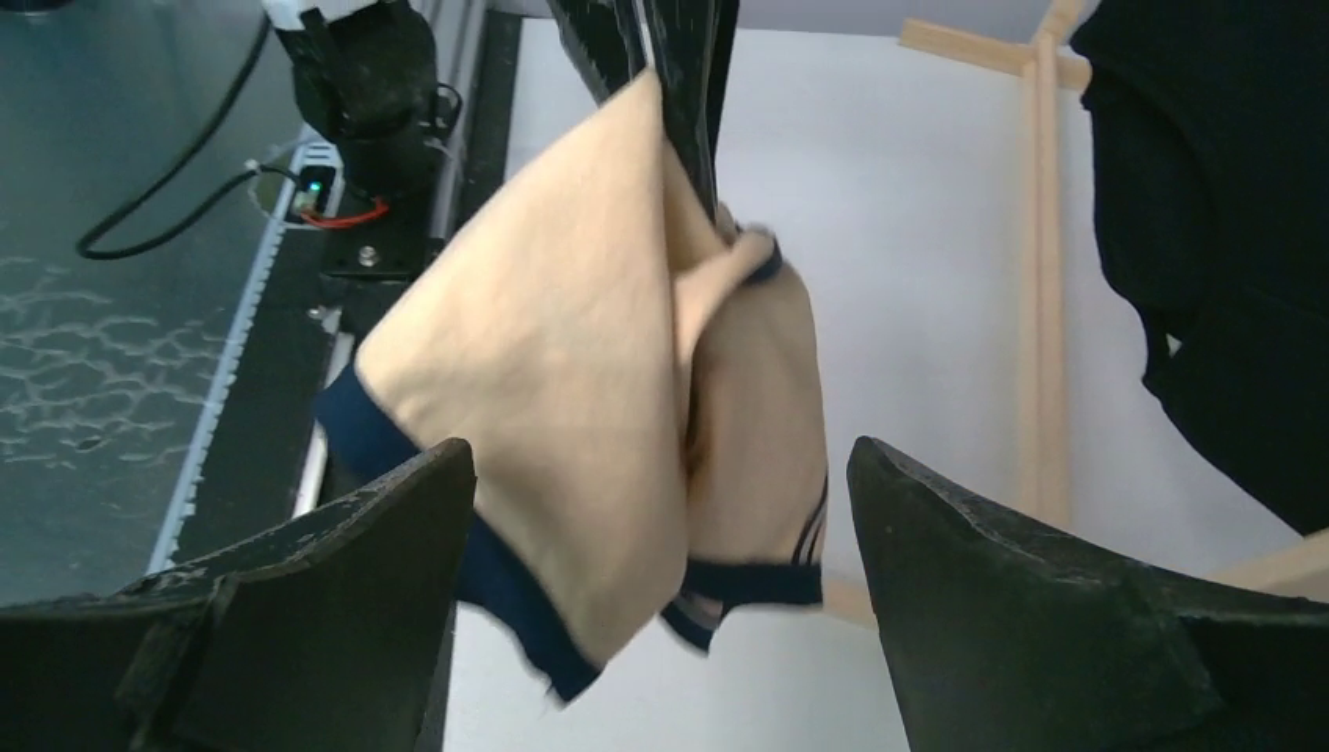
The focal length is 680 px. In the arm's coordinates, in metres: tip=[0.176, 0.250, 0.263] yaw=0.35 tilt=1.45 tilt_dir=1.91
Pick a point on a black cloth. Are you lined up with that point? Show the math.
Black cloth: pixel (1205, 94)
Where the gripper would land if lowered vertically: (662, 452)
Error right in the image ≈ 0.186 m
Error up in the image ≈ 0.137 m
Image right, in the arm's axes = (cos(yaw), sin(yaw)) = (cos(0.35), sin(0.35)) = (0.939, 0.343)
Image up, in the arm's axes = (-sin(yaw), cos(yaw)) = (-0.343, 0.939)
Move = error right × image right + error up × image up = 0.186 × (0.939, 0.343) + 0.137 × (-0.343, 0.939) = (0.128, 0.192) m
Target = tip + move = (0.176, 0.250) + (0.128, 0.192) = (0.304, 0.442) m
Length of the move = √(0.128² + 0.192²) = 0.231 m
Lined up (within 0.02 m)? 0.231 ≥ 0.02, so no
